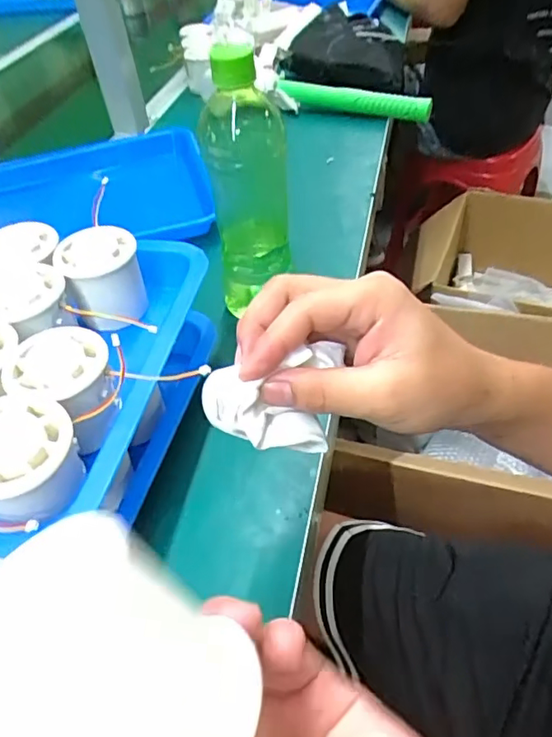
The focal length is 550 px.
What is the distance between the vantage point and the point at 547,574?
1.649 ft

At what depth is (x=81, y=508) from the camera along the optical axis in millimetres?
277

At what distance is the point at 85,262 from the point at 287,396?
7.85 inches

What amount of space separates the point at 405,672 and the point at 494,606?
0.101 meters

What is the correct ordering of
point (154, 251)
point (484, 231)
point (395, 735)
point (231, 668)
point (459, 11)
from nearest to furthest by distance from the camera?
point (231, 668) < point (395, 735) < point (154, 251) < point (484, 231) < point (459, 11)

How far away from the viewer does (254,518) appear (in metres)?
0.369

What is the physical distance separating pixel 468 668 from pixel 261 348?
40.5cm

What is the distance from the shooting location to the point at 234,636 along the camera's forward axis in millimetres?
143

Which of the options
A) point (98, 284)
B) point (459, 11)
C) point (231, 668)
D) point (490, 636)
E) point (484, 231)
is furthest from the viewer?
point (459, 11)

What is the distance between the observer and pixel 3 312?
0.346 metres

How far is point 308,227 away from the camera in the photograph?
69.1 cm

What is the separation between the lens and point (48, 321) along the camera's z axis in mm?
354

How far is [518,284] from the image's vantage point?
1.324 metres

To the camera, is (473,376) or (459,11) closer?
(473,376)

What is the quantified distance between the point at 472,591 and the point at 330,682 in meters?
0.369

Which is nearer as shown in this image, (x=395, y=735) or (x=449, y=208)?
(x=395, y=735)

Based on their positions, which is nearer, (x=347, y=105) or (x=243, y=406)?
(x=243, y=406)

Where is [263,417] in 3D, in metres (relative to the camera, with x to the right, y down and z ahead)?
(-0.006, 0.023, 0.262)

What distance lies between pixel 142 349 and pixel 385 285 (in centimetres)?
20.9

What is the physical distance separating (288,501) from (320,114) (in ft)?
2.098

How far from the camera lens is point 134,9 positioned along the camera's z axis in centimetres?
109.4

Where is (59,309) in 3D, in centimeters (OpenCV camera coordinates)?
(-14.2, -3.9, 36.1)

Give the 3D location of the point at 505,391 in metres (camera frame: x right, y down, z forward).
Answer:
(0.116, 0.012, 0.280)
